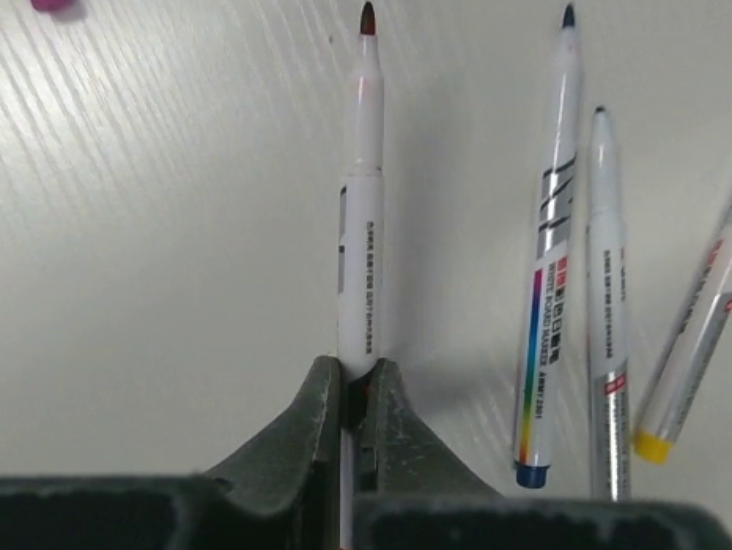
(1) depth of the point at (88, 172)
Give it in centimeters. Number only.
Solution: 16.7
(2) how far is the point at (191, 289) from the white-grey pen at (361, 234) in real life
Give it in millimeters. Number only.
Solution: 59
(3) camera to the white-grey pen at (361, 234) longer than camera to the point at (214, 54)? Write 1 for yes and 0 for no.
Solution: 0
